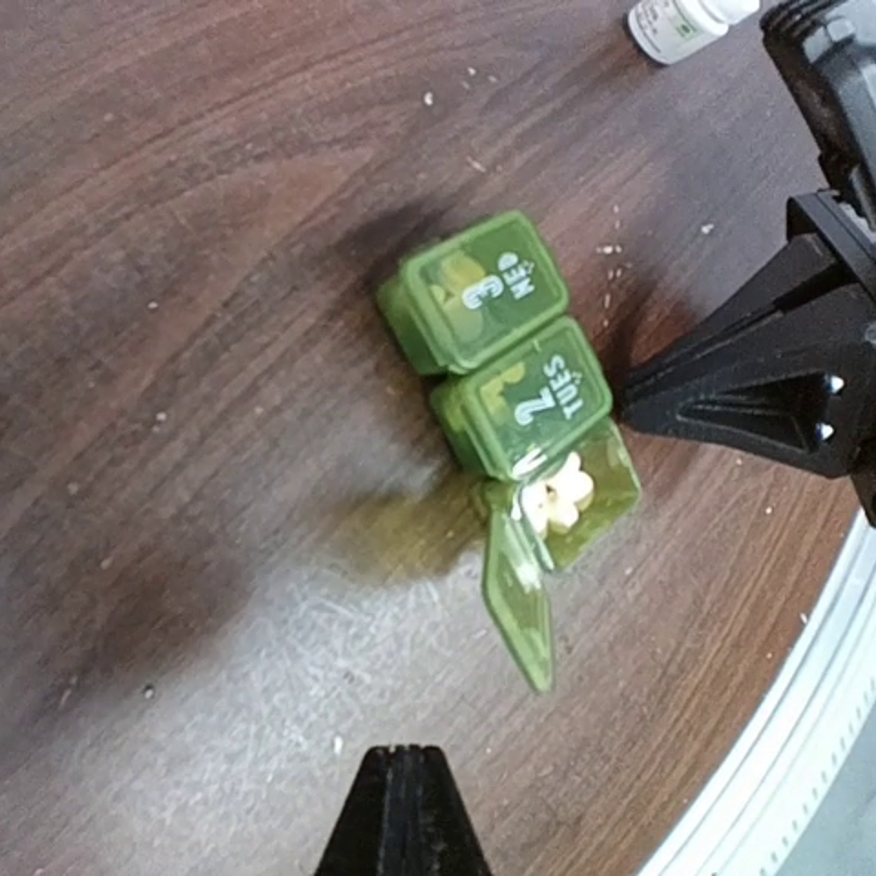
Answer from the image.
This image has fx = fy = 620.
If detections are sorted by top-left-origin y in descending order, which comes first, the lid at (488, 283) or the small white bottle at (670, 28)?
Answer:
the lid
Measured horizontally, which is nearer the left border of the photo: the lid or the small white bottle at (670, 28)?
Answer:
the lid
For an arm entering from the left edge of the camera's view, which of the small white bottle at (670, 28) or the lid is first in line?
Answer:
the lid
